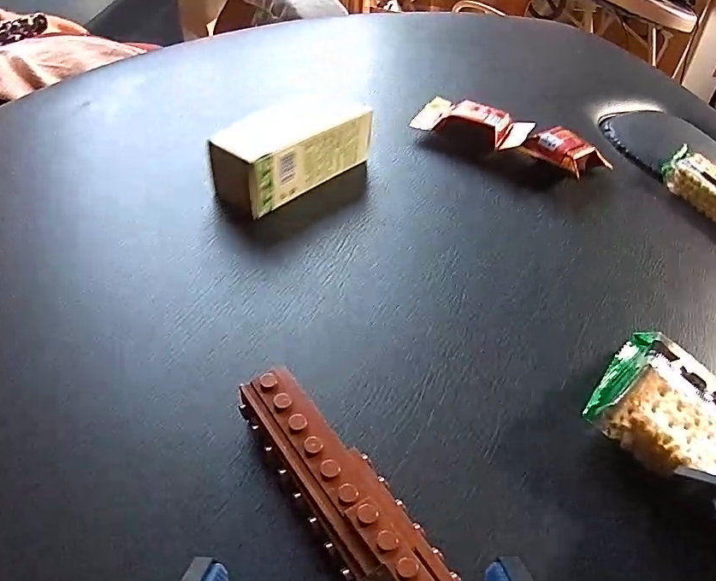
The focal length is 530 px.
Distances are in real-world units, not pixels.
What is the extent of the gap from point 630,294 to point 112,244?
22.5 centimetres

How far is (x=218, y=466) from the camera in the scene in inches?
5.62

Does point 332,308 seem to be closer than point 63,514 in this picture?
No

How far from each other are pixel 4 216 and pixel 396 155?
0.200m

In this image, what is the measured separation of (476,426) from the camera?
16.0cm

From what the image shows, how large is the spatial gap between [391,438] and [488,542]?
1.69 inches

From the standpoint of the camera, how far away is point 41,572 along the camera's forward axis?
11.4cm

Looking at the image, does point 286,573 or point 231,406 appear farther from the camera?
point 231,406

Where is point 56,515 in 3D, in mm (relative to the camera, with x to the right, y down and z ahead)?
(-90, 61, 127)

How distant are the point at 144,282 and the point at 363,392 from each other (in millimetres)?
96

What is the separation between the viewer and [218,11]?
114.0 cm

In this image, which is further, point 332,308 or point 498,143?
point 498,143

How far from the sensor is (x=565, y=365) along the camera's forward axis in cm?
18.2

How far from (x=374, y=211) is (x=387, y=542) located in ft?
0.497

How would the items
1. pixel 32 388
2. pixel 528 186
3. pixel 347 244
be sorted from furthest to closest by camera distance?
pixel 528 186 > pixel 347 244 > pixel 32 388

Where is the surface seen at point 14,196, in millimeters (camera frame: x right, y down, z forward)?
(-176, -61, 233)

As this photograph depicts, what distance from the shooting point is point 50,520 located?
125 millimetres

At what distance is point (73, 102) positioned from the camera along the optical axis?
1.010 feet

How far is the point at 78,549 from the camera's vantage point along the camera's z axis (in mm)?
120

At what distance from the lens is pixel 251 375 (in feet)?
0.545

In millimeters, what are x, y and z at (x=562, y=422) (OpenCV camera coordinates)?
(69, 42, 164)

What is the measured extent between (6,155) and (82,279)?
0.494 ft

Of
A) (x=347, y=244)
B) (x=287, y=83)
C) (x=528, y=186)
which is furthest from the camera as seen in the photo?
(x=287, y=83)
